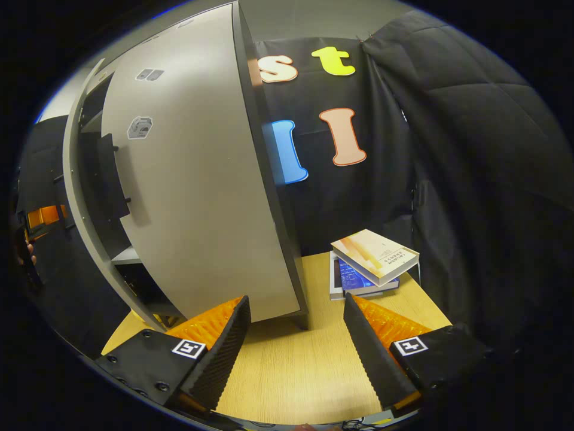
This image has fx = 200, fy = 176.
Along the viewing direction, how far away is the spot at pixel (289,304)? Report lengths in meters.
=> 0.347 m
Distance of the spot at pixel (296,156) from the lens? Report lengths in meters.
=> 0.697 m
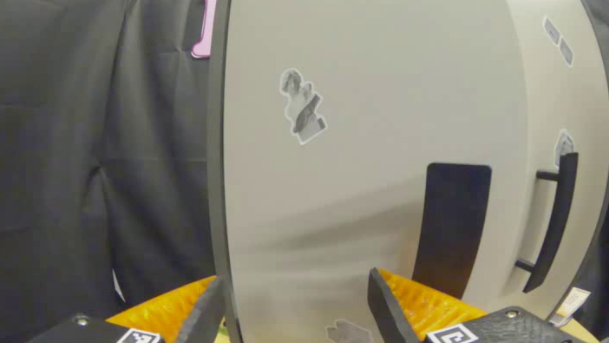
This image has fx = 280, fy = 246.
Along the viewing direction, how far away is the spot at pixel (147,105)? Report lengths in meters.
=> 0.853 m
Distance of the spot at pixel (112,135) from the lens? Report lengths in meters.
=> 0.843 m
